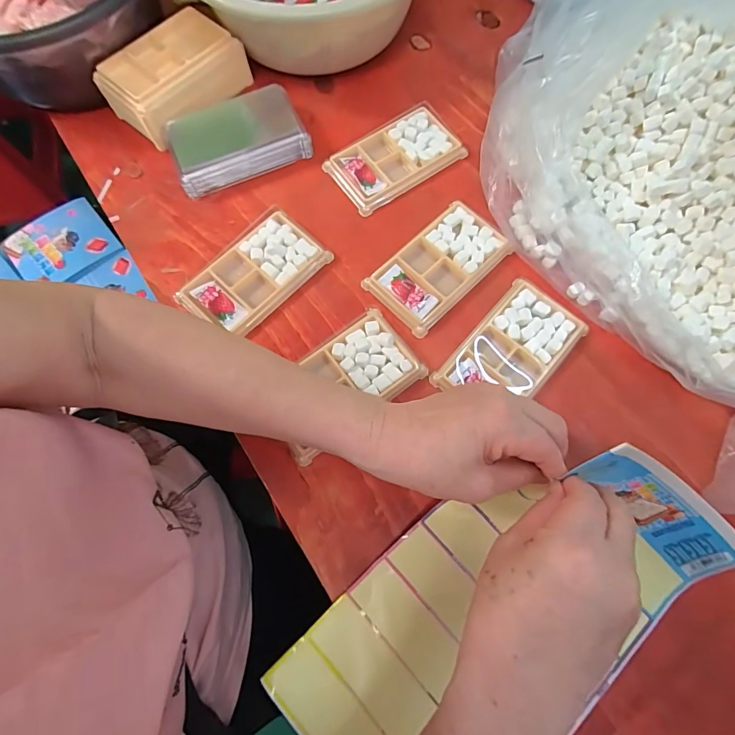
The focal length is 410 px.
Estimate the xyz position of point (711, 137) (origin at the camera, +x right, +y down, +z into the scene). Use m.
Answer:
(0.324, -0.216, 0.384)

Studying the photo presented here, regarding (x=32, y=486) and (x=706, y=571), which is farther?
(x=706, y=571)

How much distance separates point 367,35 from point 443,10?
0.17 meters

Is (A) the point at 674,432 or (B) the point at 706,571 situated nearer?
(B) the point at 706,571

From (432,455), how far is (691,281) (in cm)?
32.0

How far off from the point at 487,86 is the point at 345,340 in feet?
1.20

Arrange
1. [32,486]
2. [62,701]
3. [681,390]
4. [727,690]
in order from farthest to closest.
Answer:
[681,390], [727,690], [32,486], [62,701]

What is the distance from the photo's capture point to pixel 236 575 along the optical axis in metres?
0.38

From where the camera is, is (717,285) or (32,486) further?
(717,285)

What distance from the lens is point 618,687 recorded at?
0.30m

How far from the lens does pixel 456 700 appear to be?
196 mm

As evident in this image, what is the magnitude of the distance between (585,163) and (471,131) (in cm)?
13.0

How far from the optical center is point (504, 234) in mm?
407

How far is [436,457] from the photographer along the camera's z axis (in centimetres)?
24.0

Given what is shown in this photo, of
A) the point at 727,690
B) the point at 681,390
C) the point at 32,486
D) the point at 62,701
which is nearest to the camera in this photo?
the point at 62,701

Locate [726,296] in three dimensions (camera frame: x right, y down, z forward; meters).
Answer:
(0.324, -0.064, 0.369)

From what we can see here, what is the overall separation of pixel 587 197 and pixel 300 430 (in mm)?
371

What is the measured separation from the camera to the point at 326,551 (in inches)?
13.06

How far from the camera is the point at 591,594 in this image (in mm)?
187

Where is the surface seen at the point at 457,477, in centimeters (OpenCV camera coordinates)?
(5.3, 6.5, 23.9)

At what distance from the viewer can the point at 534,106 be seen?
36.6 centimetres

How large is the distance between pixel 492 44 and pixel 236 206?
0.38 meters

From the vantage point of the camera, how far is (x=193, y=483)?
14.83 inches
